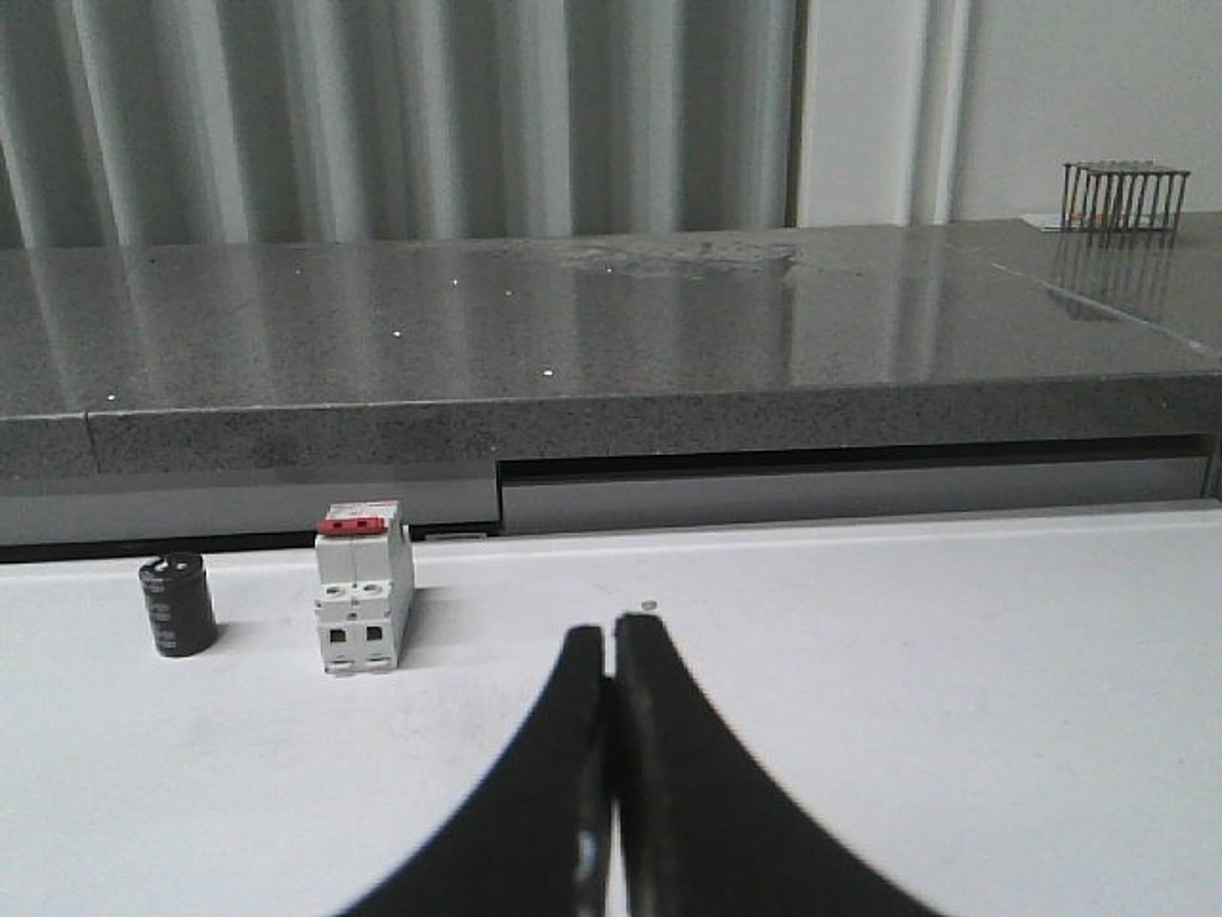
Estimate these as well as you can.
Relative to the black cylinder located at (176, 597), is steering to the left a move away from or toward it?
toward
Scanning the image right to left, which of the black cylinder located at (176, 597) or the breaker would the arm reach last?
the black cylinder
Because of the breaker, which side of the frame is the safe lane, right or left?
right
